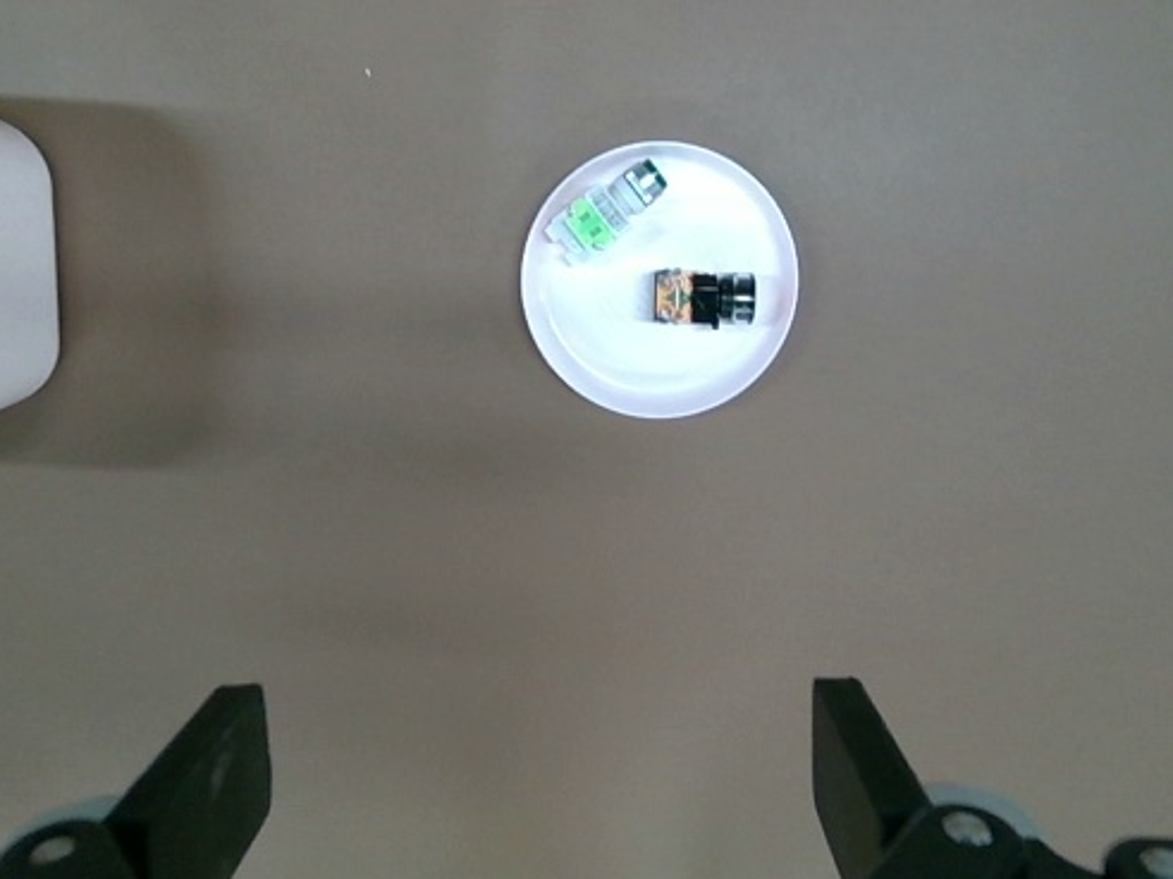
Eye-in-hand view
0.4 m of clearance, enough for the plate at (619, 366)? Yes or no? yes
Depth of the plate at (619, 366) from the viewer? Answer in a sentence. From the viewpoint of this photo, the plate at (619, 366) is 643 mm away.
